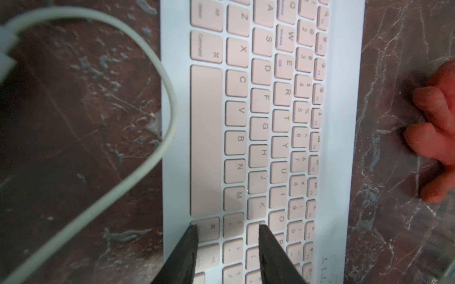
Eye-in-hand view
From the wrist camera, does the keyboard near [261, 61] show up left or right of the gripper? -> right
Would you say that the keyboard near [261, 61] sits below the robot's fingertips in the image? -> no
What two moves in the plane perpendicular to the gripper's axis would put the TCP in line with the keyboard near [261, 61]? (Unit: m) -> 0.022m right and 0.085m up
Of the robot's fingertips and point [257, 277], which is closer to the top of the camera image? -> the robot's fingertips
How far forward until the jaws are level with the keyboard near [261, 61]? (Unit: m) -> 0.052m
